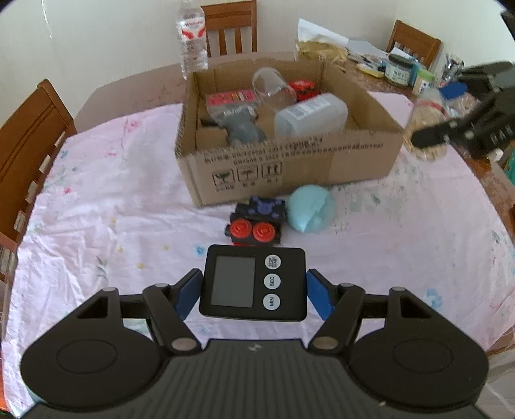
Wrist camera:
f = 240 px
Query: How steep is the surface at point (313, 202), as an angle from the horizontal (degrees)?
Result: approx. 3 deg
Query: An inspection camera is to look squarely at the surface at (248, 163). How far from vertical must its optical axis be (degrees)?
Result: approx. 90 deg
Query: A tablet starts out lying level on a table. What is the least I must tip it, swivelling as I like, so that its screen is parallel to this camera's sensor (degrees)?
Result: approx. 36 deg
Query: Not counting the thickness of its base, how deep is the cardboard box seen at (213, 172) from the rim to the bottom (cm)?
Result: approx. 6.5 cm
